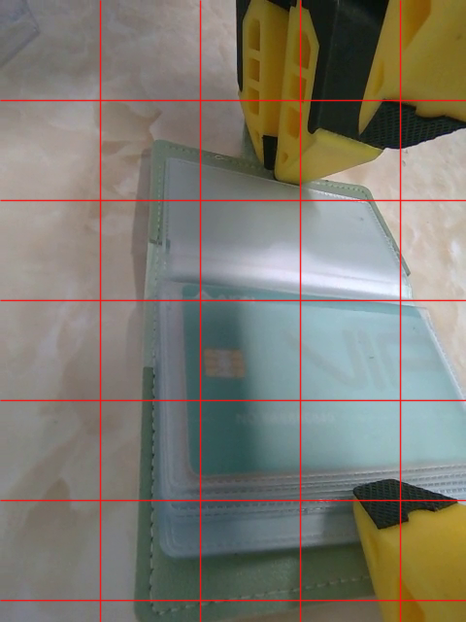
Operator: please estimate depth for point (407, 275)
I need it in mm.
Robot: Around 163 millimeters.
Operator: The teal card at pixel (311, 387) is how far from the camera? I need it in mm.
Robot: Around 112 millimeters.
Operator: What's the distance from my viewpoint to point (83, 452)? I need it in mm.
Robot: Around 92 millimeters.
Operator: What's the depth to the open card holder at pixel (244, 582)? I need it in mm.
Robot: Around 86 millimeters.
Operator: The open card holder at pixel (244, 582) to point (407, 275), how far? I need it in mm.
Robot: Around 131 millimeters.
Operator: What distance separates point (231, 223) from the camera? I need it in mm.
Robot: Around 145 millimeters.
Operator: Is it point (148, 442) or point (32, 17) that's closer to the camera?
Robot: Point (148, 442).
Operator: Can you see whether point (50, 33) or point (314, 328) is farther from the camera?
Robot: Point (50, 33).
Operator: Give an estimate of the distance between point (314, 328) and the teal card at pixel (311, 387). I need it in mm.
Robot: Around 22 millimeters.
